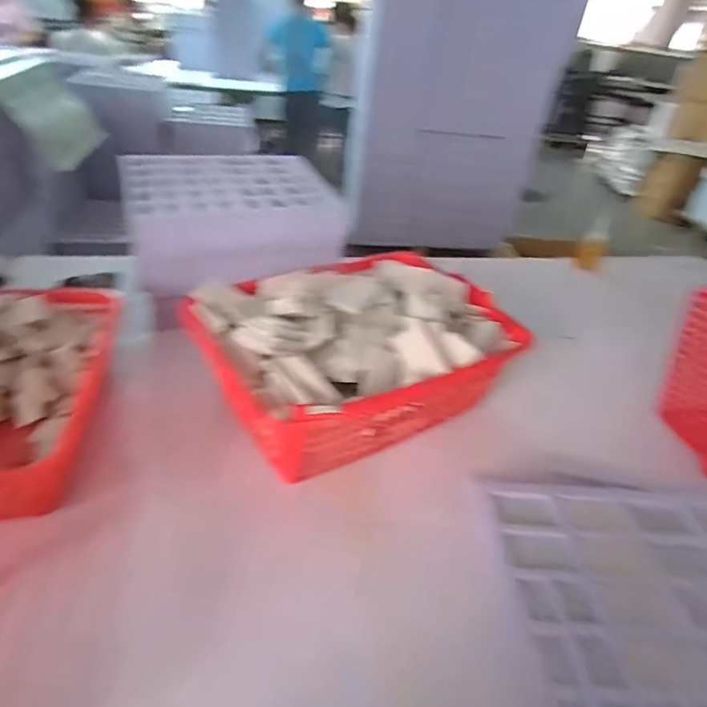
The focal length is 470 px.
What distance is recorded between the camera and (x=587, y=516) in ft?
2.123

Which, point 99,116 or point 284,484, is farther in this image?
point 99,116

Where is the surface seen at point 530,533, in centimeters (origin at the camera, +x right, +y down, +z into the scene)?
(23.6, 24.0, 62.7)

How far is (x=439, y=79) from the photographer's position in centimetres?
185.5

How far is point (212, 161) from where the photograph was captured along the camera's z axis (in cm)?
104.4

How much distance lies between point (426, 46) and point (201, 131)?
3.793 ft

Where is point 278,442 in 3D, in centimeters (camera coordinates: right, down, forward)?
(-10.8, 12.8, 67.8)

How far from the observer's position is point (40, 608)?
0.553 m

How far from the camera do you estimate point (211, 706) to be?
55.6 cm

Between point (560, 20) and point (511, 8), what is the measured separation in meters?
0.235

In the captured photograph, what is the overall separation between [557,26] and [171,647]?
2.217 metres

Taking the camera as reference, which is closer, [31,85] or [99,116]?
[31,85]

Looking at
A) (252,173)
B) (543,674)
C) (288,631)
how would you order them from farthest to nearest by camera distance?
(252,173)
(288,631)
(543,674)

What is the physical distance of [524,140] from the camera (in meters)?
1.973

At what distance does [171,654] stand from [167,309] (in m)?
0.663

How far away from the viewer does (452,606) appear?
63.0 centimetres

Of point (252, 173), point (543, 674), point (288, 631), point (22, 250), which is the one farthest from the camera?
point (22, 250)

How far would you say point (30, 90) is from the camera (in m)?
1.479

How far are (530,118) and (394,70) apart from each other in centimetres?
59.6

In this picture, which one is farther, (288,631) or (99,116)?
(99,116)

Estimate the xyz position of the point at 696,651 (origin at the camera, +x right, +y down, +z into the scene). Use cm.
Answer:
(38.6, 33.4, 52.8)

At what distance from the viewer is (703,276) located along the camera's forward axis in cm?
134.5

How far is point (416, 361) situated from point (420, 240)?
4.456 ft
